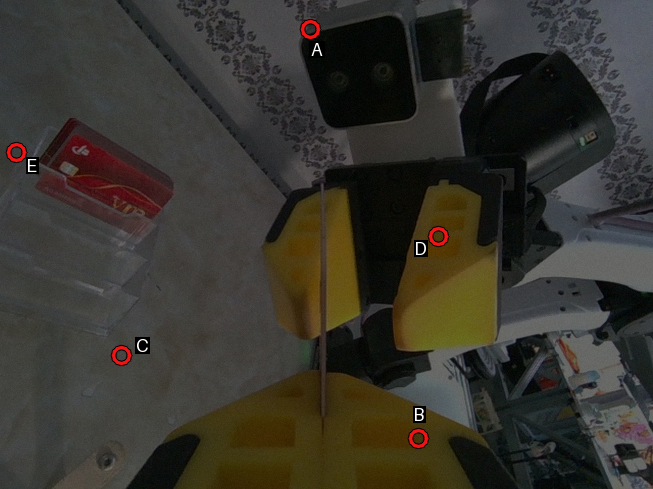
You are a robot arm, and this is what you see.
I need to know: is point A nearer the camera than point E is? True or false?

true

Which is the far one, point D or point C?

point C

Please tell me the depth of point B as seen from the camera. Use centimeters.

6.5

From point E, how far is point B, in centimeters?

39.2

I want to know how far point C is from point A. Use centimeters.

28.9

